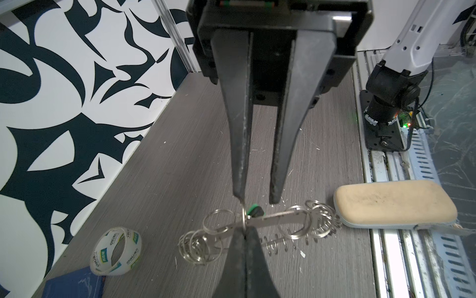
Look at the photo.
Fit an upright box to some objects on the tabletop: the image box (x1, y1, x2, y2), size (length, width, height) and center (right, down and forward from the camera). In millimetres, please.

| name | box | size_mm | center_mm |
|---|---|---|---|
| white tape roll | [90, 227, 142, 276] | [98, 84, 51] | [-275, 218, 402] |

